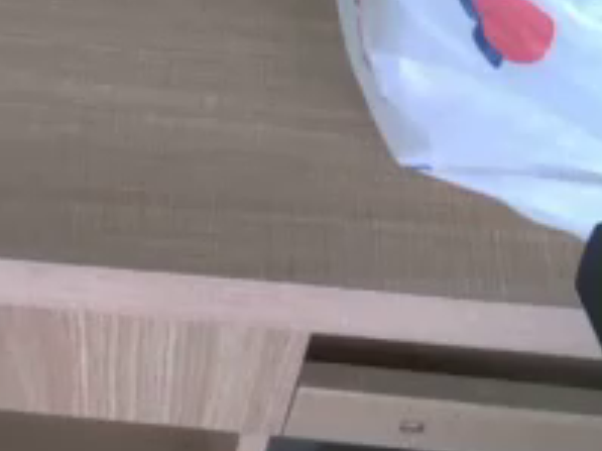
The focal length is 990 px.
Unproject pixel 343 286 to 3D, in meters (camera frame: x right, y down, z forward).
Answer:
(0.013, 0.022, 0.354)

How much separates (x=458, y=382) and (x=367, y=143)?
12.5 centimetres

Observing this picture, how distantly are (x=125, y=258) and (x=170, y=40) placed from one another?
0.369 feet

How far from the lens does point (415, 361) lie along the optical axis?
0.45 meters

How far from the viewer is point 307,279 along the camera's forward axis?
0.35 meters

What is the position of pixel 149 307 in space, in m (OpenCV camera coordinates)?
(-0.055, 0.029, 0.352)

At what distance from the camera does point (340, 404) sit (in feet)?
1.49

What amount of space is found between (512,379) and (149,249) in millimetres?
193

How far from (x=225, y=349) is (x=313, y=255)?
0.07 meters

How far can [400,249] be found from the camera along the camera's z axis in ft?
1.21

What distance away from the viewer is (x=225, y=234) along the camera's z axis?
0.36 metres

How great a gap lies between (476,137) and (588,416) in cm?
18.1

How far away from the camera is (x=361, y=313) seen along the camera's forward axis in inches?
14.16

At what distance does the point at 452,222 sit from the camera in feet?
1.25

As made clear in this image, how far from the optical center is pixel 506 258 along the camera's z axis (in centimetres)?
37.3

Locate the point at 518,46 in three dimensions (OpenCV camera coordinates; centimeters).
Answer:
(5.9, -5.0, 30.5)

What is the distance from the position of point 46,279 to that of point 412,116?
0.14m

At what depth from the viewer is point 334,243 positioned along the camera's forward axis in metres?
0.36
